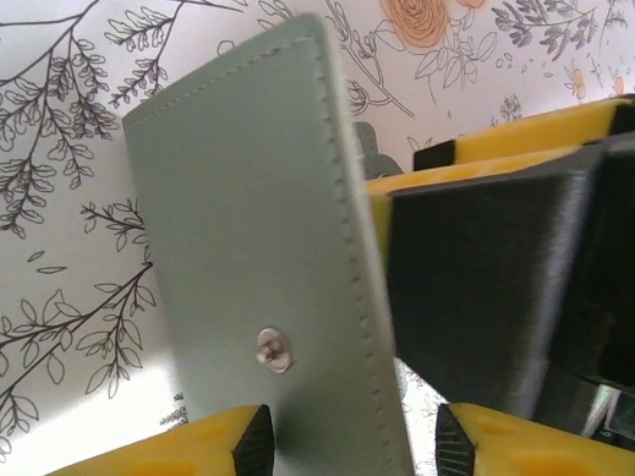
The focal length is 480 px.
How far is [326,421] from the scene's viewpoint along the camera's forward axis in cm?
8.7

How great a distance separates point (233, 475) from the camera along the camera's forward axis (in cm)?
6.6

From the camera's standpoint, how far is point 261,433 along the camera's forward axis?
8.3cm

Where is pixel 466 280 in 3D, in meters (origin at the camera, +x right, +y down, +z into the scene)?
(0.028, 0.008, 0.089)

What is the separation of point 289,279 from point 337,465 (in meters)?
0.036

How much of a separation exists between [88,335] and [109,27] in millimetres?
78

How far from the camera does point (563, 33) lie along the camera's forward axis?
25.9cm

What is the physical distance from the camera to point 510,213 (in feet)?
0.261

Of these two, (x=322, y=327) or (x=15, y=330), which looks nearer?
(x=322, y=327)

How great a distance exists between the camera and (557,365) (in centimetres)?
9.0

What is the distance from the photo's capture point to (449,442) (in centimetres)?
8.2

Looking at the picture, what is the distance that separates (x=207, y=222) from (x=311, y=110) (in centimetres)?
3.9

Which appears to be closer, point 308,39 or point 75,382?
point 308,39

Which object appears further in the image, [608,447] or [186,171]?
[186,171]

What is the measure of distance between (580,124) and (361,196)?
9.1 cm

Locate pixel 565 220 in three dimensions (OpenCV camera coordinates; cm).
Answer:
(4.0, -0.3, 7.5)

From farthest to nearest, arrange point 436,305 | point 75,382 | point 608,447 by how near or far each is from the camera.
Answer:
point 75,382, point 436,305, point 608,447

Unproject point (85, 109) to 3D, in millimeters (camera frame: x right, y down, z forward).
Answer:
(-57, -32, 121)

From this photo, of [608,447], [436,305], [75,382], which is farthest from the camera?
[75,382]

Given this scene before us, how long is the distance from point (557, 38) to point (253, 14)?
0.623 feet

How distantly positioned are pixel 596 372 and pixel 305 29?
3.09 inches

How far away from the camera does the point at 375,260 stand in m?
0.074

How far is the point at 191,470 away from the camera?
6.8 cm
